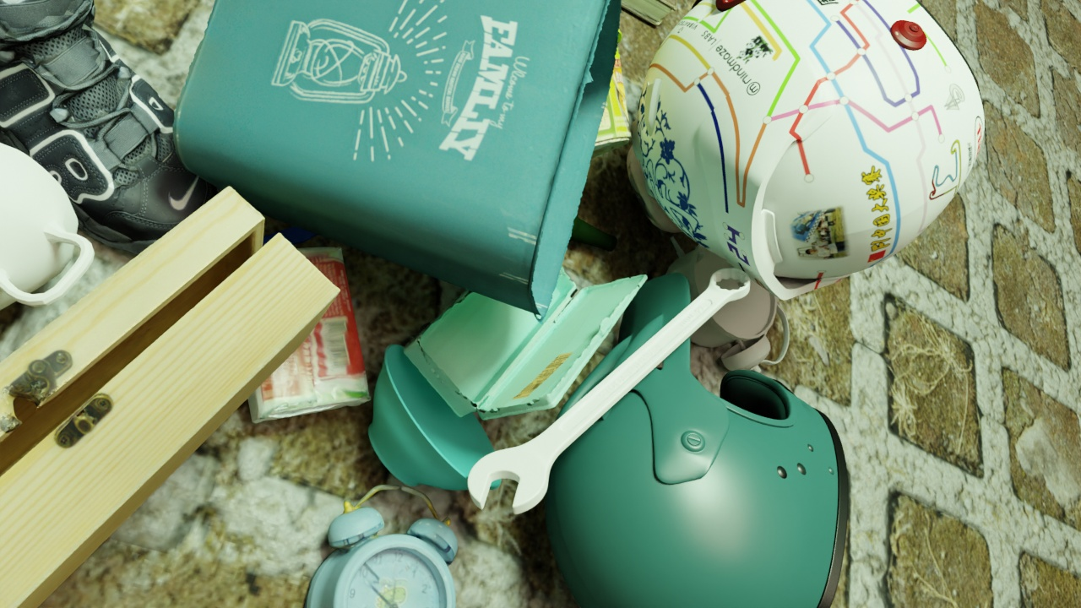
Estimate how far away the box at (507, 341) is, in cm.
58.4
